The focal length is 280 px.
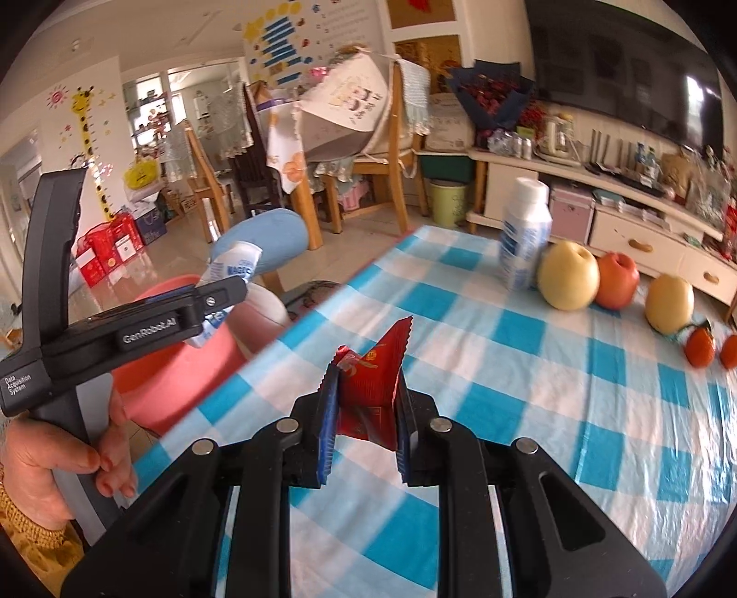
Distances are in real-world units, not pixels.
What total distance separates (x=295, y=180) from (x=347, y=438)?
1.265 metres

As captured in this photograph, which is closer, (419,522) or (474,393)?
(419,522)

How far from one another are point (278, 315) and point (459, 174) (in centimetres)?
131.5

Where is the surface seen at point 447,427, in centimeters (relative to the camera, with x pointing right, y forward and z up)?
(2.4, 7.2, -3.6)

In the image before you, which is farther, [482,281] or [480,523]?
[482,281]

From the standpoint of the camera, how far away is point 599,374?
20.2 cm

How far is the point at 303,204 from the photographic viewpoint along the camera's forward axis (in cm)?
130.6

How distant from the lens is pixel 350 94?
3.006 feet

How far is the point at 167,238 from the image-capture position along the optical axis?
2.240 meters

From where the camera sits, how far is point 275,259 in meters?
0.644

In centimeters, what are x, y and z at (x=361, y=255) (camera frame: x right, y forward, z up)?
(-1.4, 136.5, 21.7)

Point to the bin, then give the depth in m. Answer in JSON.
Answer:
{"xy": [152, 391], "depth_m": 0.194}

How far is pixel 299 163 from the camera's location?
118.3cm

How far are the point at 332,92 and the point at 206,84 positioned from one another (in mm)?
4828

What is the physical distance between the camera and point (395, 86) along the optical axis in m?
0.932

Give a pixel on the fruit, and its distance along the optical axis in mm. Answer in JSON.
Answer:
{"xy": [570, 277], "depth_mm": 248}

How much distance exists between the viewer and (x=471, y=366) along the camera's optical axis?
244mm

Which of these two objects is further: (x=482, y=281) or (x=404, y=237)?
(x=404, y=237)

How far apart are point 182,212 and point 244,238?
3045 millimetres

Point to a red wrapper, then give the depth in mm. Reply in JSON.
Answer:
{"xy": [370, 382], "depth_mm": 100}
